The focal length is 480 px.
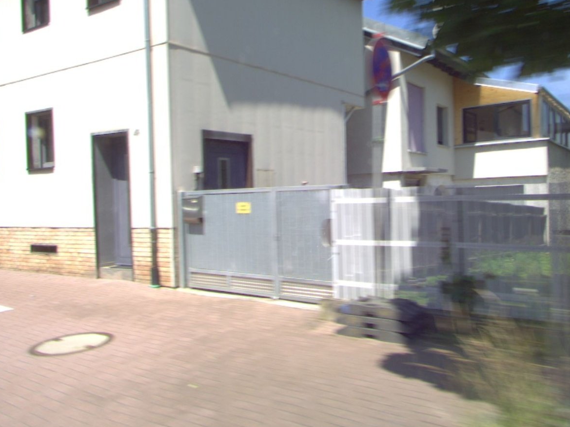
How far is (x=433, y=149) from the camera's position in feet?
46.0

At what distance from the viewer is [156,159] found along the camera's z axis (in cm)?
803

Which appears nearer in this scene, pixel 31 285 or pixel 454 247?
pixel 454 247

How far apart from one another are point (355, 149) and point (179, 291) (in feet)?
24.2

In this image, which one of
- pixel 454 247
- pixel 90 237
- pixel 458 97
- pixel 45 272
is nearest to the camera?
pixel 454 247

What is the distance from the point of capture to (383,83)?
483 centimetres

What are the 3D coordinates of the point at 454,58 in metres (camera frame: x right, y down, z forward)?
(0.93, -0.82, 2.53)

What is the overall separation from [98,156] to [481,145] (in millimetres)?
11269

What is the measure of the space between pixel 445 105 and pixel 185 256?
34.1 ft

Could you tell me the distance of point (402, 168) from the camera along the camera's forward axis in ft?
41.0

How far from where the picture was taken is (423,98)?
1368cm

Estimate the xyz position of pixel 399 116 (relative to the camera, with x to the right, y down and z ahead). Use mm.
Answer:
(3025, -2475, 12403)

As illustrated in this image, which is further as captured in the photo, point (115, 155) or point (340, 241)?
point (115, 155)

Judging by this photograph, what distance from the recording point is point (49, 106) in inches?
382

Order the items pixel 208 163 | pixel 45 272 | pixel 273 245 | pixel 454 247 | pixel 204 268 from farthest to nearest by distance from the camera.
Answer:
pixel 45 272, pixel 208 163, pixel 204 268, pixel 273 245, pixel 454 247

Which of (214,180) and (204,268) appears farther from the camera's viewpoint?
(214,180)

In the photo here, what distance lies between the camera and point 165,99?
25.8ft

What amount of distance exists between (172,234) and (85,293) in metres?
1.55

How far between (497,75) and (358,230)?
341cm

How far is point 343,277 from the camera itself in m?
5.49

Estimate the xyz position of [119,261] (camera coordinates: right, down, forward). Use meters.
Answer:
(-3.03, 0.85, 9.22)

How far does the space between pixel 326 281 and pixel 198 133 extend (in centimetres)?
358

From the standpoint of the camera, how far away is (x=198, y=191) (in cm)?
825
